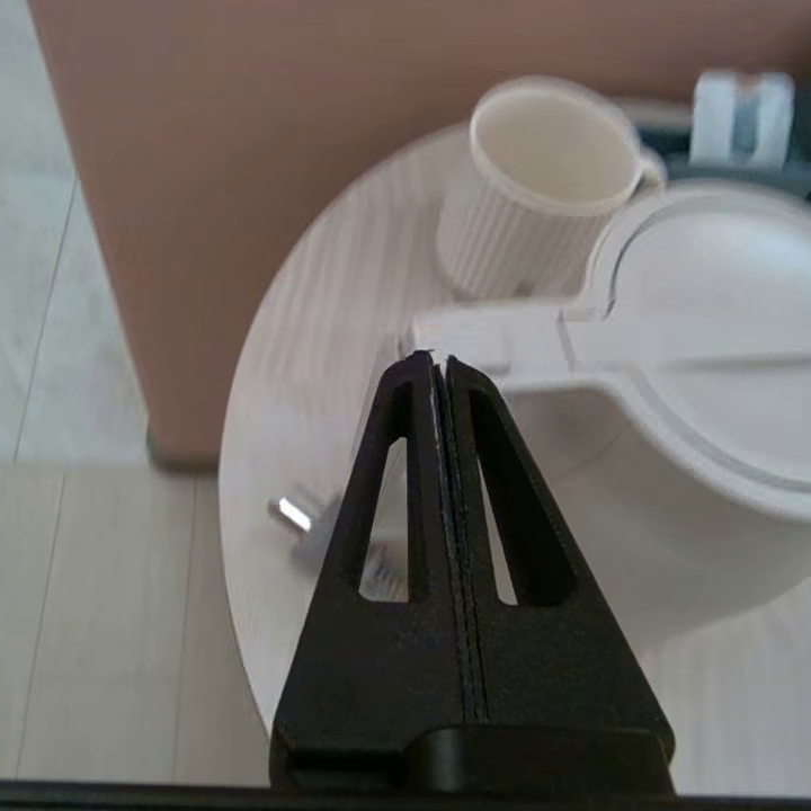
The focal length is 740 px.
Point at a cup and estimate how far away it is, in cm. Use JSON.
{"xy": [556, 167], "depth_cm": 43.0}
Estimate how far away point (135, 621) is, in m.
1.078
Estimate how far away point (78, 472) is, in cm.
117.0
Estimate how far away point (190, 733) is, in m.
1.023
